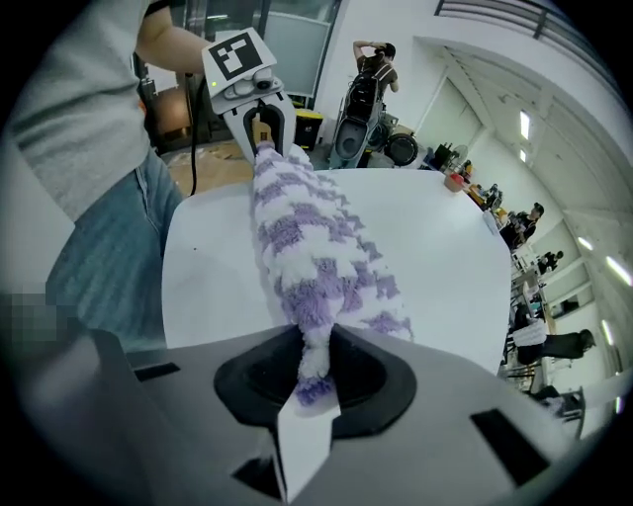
Which one is more distant from the lens: the spot at (260, 121) or the spot at (212, 263)?
Answer: The spot at (260, 121)
Which one is more distant from the lens: the spot at (453, 255) or the spot at (404, 158)?
Answer: The spot at (404, 158)
Which one is more distant from the lens: the spot at (436, 334) or the spot at (238, 173)?
Answer: The spot at (238, 173)
Please report the distance between the lens and the spot at (354, 118).
Answer: 118.5 centimetres
